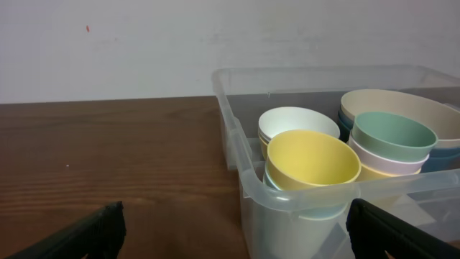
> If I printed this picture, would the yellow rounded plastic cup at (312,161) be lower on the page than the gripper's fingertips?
no
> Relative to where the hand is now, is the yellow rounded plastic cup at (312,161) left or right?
right
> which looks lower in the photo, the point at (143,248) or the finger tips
the point at (143,248)
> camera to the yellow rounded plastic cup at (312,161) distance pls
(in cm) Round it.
23 cm
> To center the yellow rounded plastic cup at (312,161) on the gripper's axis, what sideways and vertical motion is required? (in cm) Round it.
right: 8 cm and down: 5 cm
